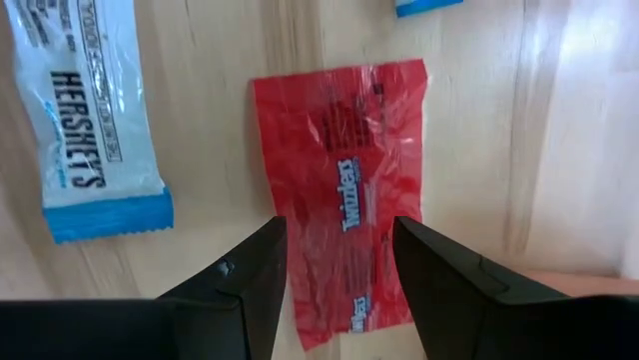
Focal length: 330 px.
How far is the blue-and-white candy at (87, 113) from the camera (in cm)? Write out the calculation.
Real span ≈ 2.8 cm
Opposite edges: (33, 124), (144, 102)
Span in the image = √((144 - 33)² + (124 - 102)²) = 113 px
Distance from the camera = focal length × real span / span in the image = 330 × 2.8 / 113 = 8.2 cm
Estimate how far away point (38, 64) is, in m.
0.078
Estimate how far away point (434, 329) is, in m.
0.079
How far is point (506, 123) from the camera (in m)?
0.135
